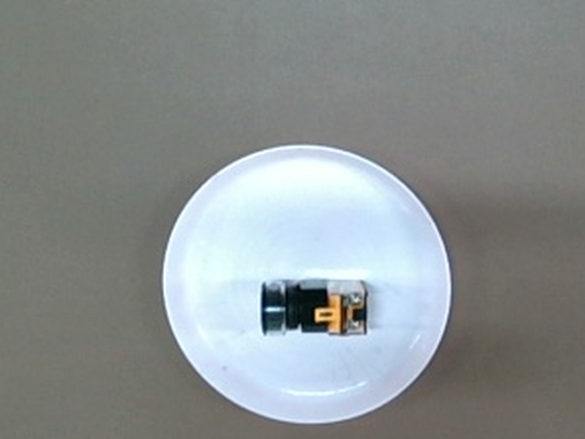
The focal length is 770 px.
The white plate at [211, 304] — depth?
524 mm.
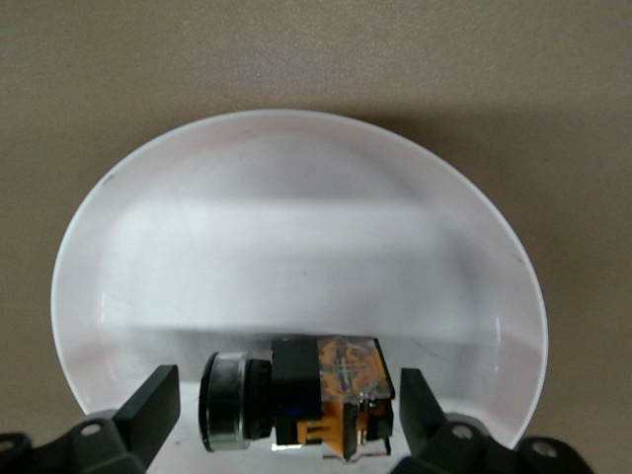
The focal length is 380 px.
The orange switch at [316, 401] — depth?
129 mm.
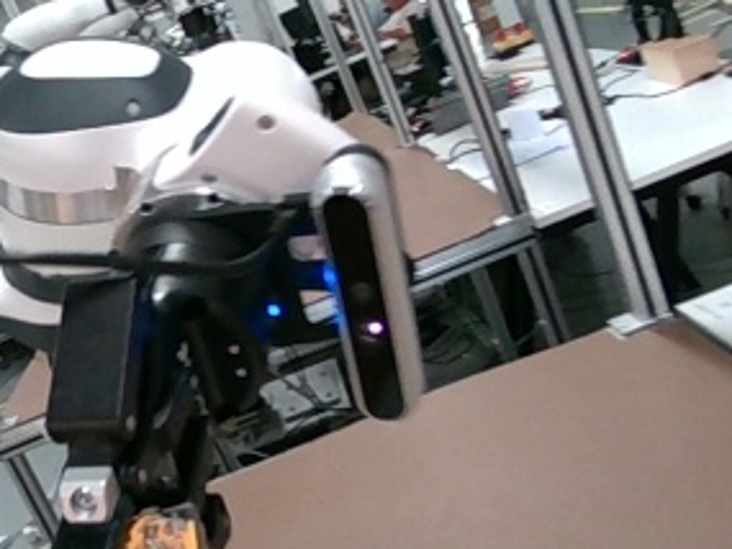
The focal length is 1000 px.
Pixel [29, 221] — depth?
429 mm.
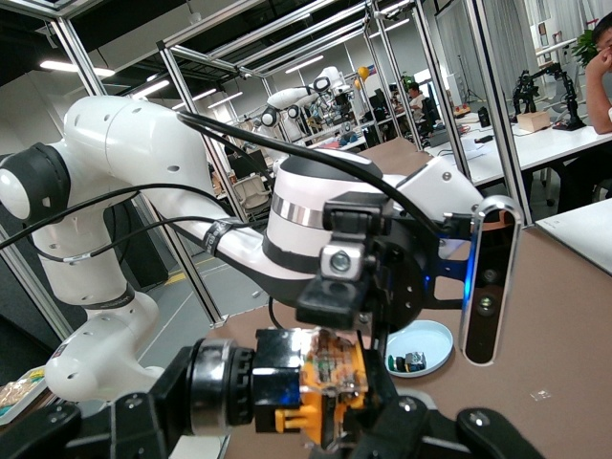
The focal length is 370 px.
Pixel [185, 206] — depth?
392 mm.
